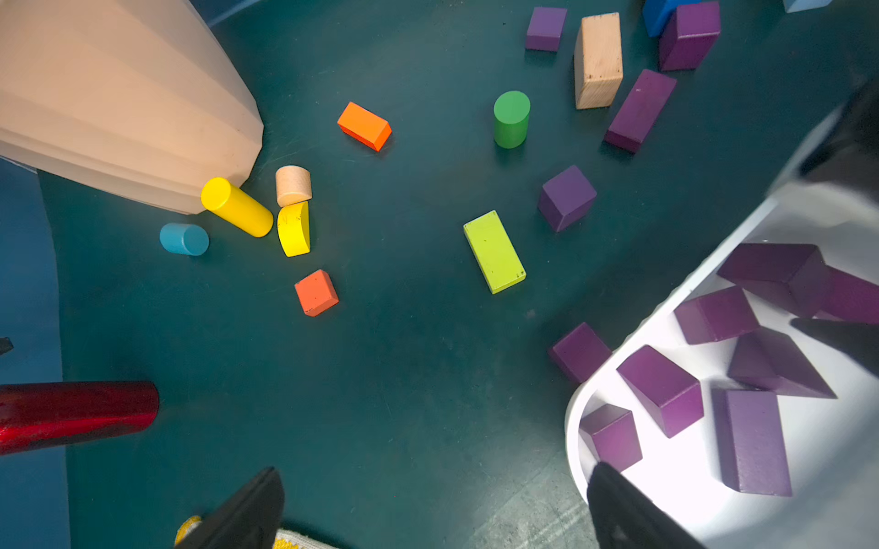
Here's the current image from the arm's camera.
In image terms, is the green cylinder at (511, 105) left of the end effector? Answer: No.
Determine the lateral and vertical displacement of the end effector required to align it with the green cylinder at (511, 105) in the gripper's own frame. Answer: The gripper should go 2.5 inches to the right and 4.1 inches up.
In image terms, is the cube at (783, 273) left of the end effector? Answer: No.
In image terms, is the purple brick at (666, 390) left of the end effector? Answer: No.
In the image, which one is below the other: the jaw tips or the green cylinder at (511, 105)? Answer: In the image, the jaw tips are below the green cylinder at (511, 105).
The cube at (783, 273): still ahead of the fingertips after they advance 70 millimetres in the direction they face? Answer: Yes.
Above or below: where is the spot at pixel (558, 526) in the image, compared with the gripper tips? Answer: The spot at pixel (558, 526) appears below the gripper tips in the image.
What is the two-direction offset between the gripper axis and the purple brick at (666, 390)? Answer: In the end effector's frame, pointing the fingers straight at the purple brick at (666, 390) calls for a shift of 6.1 inches to the right and 2.2 inches down.
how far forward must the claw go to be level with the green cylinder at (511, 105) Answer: It's 9.2 inches.
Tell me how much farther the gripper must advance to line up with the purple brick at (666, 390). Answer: Around 3.7 inches to go.
